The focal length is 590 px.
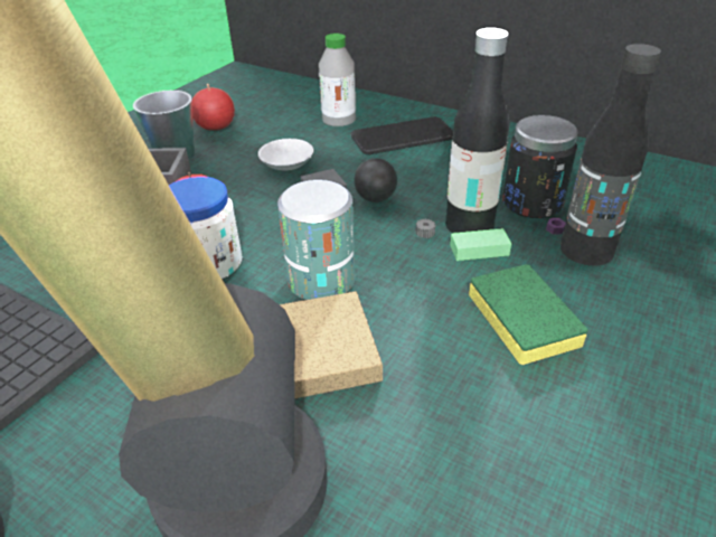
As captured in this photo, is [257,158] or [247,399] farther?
[257,158]

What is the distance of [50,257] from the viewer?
0.867ft

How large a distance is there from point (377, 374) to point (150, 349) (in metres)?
0.27

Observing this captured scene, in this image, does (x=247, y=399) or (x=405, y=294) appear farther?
(x=405, y=294)

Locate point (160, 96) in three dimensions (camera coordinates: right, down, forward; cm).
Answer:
(-29.1, -25.3, 86.4)

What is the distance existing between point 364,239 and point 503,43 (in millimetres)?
266

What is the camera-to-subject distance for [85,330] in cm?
30.4

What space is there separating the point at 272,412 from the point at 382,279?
1.070ft

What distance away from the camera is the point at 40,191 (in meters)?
0.24

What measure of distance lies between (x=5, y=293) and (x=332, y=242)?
0.36m

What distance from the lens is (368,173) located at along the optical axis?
73.4cm

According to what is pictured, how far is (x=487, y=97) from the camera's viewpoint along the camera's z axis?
1.990 ft

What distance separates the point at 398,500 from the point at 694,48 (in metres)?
0.70

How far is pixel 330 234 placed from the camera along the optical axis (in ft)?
1.86

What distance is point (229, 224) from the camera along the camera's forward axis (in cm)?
62.8

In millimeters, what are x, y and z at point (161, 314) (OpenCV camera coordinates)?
(-99, 23, 296)

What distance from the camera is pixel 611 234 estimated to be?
2.080 ft

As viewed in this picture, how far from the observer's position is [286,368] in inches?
15.15

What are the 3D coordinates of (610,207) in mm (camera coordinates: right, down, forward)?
(263, -64, 611)

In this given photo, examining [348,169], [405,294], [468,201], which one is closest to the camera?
[405,294]

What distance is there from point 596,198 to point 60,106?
0.53 metres

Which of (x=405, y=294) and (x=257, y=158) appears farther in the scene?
(x=257, y=158)

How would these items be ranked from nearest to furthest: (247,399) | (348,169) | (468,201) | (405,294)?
(247,399) → (405,294) → (468,201) → (348,169)
